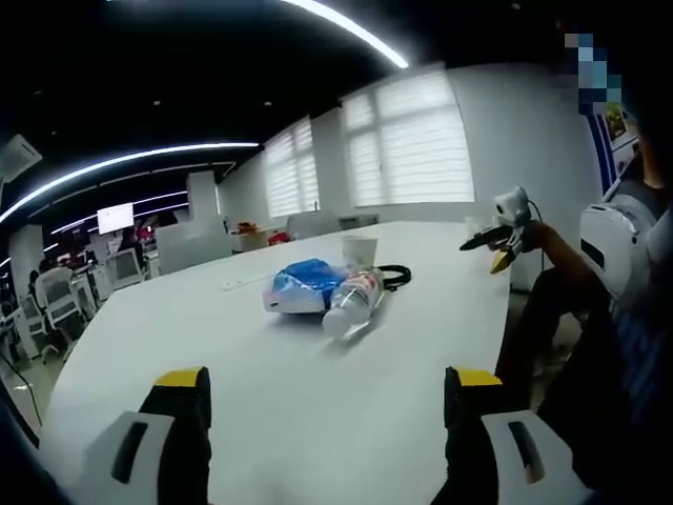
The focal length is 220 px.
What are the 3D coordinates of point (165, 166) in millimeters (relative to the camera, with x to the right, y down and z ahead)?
(-3928, -2313, 3673)

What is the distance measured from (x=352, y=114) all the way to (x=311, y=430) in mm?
3430

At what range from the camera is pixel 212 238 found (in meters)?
1.134

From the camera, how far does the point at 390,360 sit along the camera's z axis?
8.96 inches

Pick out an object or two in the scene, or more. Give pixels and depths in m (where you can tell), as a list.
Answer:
- windows (410, 142)
- blue plastic bag (306, 284): 0.309 m
- coiled black cable (394, 275)
- paper cup (360, 248): 0.409 m
- white table (253, 358): 0.253 m
- sleeve (644, 352)

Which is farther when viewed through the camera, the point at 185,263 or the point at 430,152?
the point at 430,152

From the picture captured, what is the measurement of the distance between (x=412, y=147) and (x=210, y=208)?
514.1 cm

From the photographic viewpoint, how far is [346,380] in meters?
0.206

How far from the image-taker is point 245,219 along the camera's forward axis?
5591mm

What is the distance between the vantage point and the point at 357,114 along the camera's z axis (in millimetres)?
2611

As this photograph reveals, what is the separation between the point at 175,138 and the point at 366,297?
14.918 feet

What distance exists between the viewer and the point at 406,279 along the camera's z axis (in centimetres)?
45.7

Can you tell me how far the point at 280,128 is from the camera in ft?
12.095

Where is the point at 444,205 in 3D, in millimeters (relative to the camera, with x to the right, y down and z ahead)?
(1243, -691, 2255)

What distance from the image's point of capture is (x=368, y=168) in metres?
2.792

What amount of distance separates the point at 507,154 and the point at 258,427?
2625 millimetres

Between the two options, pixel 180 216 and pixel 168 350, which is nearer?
pixel 168 350

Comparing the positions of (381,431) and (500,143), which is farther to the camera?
(500,143)
